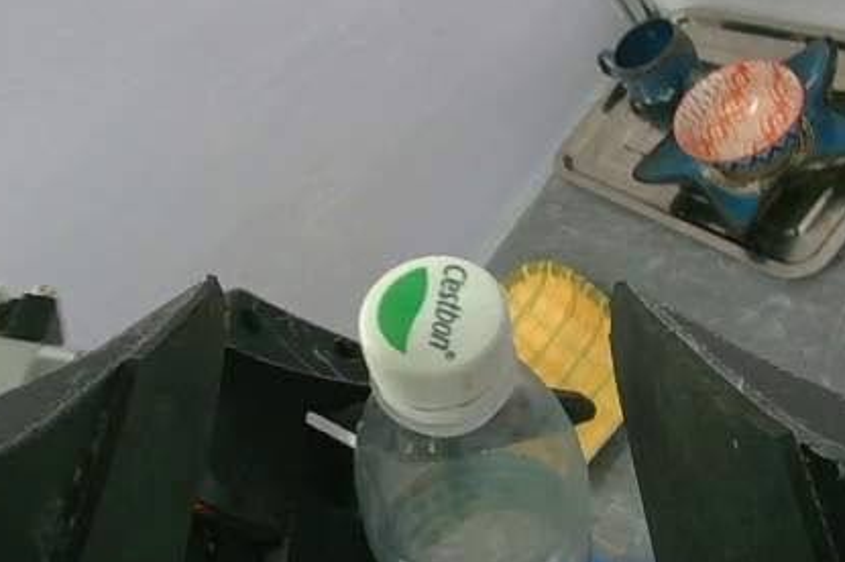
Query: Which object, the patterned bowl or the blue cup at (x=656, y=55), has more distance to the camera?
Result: The blue cup.
